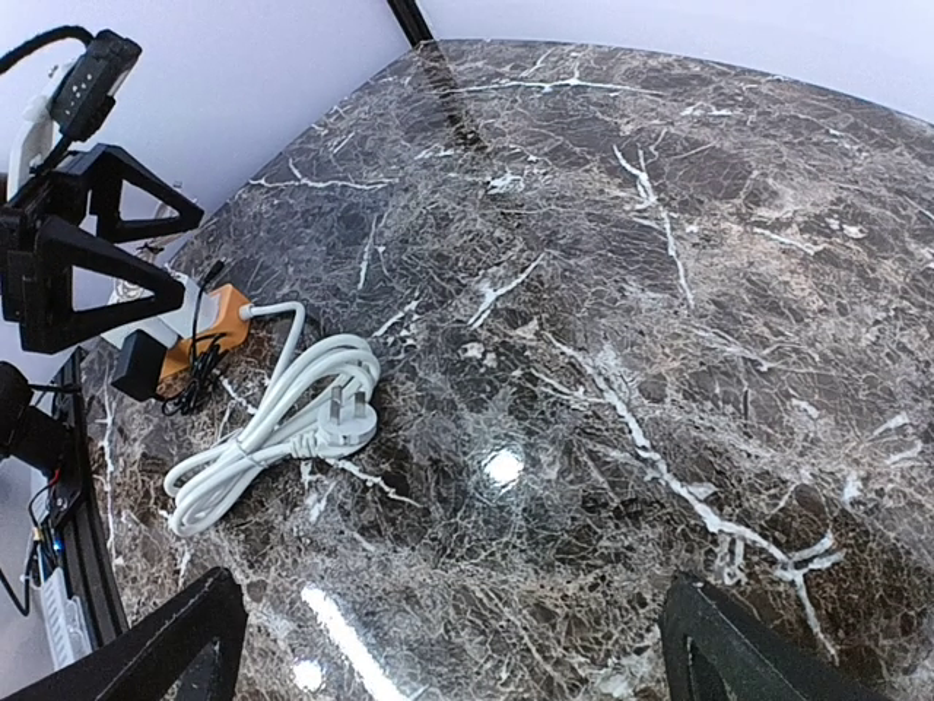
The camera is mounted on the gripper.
Prompt: Should someone who says the plug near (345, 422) appears right of the gripper in the wrist camera view be corrected?
Response: yes

Prompt: Would a gripper starting at the right edge of the image have less or more risk of hitting the orange socket strip than one at the left edge?
Response: less

